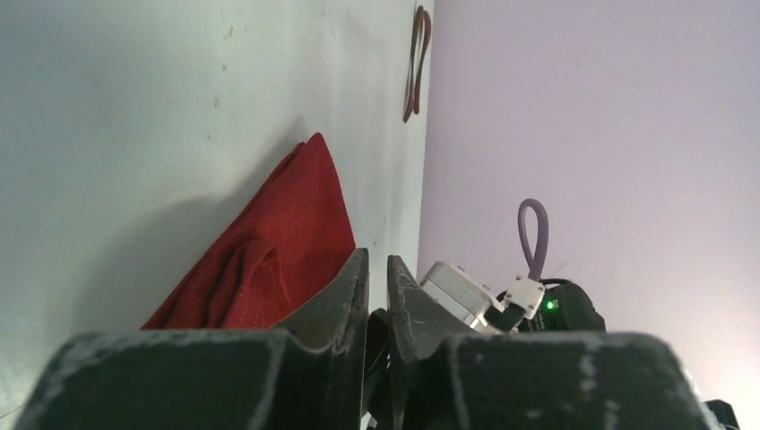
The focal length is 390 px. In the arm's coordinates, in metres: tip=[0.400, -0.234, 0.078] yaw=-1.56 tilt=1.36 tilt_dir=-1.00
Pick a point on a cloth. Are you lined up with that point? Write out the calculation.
Cloth: pixel (252, 259)
Where the gripper would land, going straight down: (254, 249)
Error right in the picture ≈ -0.005 m
Error up in the picture ≈ -0.001 m
Picture right, in the arm's axes = (cos(yaw), sin(yaw)) = (cos(-1.56), sin(-1.56)) = (0.011, -1.000)
Picture up, in the arm's axes = (-sin(yaw), cos(yaw)) = (1.000, 0.011)
Move = error right × picture right + error up × picture up = -0.005 × (0.011, -1.000) + (-0.001) × (1.000, 0.011) = (-0.001, 0.005) m
Target = tip + move = (0.400, -0.234) + (-0.001, 0.005) = (0.399, -0.229) m
Length of the move = √((-0.001)² + 0.005²) = 0.005 m
Lined up (within 0.02 m)? 0.005 < 0.02, so yes
